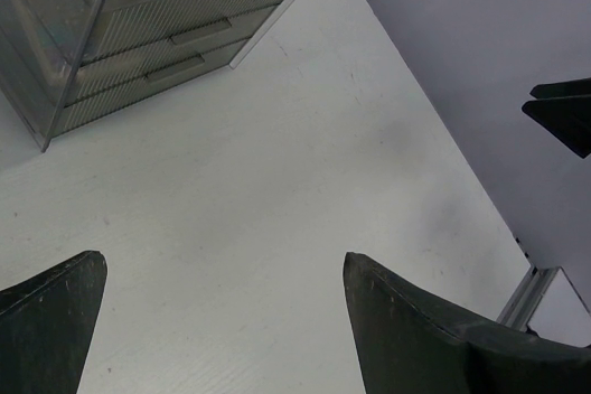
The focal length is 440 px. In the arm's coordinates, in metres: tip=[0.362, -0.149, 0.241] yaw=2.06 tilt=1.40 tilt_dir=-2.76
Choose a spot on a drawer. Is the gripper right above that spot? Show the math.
Drawer: pixel (85, 111)
Going straight down, the gripper lands at: (75, 357)
Gap right in the picture ≈ -0.033 m (as if seen from straight overhead; perspective puts the point's pixel right of the landing spot)
Gap up in the picture ≈ 0.184 m
Picture right, in the arm's axes = (cos(yaw), sin(yaw)) = (cos(2.06), sin(2.06)) = (-0.470, 0.883)
Picture up, in the arm's axes = (-sin(yaw), cos(yaw)) = (-0.883, -0.470)
Move = gap right · picture right + gap up · picture up = -0.033 · (-0.470, 0.883) + 0.184 · (-0.883, -0.470) = (-0.147, -0.116) m
Target = tip + move = (0.362, -0.149) + (-0.147, -0.116) = (0.215, -0.265) m
Distance to move = √((-0.147)² + (-0.116)²) = 0.187 m
Lined up (within 0.02 m)? 0.187 ≥ 0.02, so no
